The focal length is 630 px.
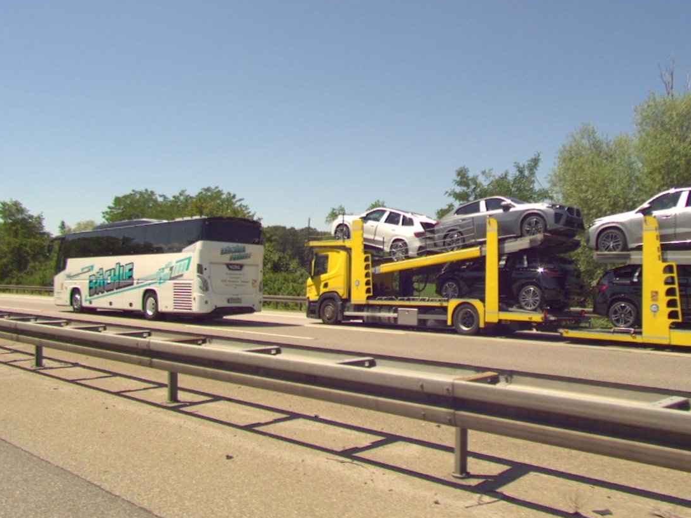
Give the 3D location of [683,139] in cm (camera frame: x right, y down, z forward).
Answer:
(1445, -497, 2627)

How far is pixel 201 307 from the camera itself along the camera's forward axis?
2009 centimetres

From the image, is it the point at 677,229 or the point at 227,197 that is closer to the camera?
the point at 677,229

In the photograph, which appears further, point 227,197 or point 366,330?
point 227,197

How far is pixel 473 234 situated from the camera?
18707 mm

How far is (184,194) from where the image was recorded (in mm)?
56857

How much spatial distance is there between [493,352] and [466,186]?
17.5 metres

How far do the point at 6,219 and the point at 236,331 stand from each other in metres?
63.9

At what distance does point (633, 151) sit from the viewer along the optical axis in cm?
2590

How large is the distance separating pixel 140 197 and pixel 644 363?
58.1 m

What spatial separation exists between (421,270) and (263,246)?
4.84 m

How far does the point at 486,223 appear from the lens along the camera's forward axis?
1814cm

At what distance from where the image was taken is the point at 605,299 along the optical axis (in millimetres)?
15572

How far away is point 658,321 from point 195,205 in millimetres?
37128

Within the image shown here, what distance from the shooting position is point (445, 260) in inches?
750

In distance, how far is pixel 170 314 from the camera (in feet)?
70.5

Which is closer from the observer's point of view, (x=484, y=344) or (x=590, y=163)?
(x=484, y=344)

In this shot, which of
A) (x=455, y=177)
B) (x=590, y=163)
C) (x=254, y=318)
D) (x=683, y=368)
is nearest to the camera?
(x=683, y=368)

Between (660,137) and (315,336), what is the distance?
18.7 meters

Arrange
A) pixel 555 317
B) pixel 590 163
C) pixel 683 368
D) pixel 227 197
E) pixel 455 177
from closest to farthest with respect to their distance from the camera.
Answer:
pixel 683 368 < pixel 555 317 < pixel 590 163 < pixel 455 177 < pixel 227 197

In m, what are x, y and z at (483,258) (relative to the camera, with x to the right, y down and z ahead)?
(3.91, -0.01, 17.70)

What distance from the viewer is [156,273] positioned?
72.3ft

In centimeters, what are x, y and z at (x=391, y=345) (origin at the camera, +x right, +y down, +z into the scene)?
(110, 198, 1491)
